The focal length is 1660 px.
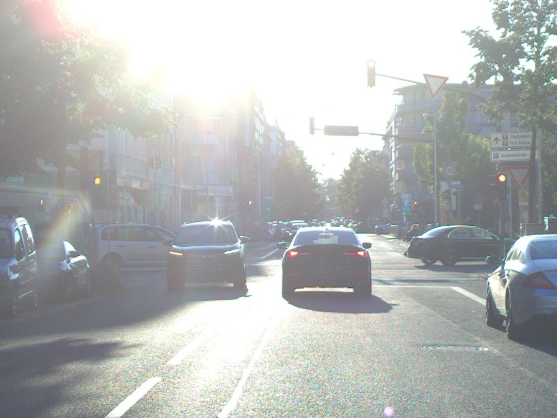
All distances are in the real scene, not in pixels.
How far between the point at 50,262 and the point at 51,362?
44.1 ft

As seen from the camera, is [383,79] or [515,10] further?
[383,79]

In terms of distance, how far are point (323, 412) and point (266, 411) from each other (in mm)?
434

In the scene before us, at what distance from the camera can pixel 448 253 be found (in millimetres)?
59450

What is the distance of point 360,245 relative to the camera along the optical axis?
3354 cm

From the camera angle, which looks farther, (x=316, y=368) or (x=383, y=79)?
(x=383, y=79)

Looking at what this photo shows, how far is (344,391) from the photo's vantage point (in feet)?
46.2

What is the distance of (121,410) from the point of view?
1287 centimetres

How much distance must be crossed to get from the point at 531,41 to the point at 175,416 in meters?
33.8

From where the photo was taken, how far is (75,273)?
111ft

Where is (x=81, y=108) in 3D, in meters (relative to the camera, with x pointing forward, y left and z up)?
(40.10, 4.74, 2.40)

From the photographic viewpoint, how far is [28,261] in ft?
92.6

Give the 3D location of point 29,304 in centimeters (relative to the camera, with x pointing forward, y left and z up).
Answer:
(2811, 422, -161)

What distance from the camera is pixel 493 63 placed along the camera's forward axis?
45220mm

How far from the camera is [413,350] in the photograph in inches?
746

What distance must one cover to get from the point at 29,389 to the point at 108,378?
0.98m

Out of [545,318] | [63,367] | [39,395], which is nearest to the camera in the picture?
[39,395]

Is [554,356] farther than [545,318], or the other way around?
[545,318]

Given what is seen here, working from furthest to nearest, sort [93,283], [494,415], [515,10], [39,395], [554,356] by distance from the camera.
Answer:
[515,10], [93,283], [554,356], [39,395], [494,415]

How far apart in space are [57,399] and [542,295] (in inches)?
346

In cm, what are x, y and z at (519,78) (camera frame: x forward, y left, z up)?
(4388, -640, 346)

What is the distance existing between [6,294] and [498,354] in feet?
37.7

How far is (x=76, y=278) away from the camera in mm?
33743
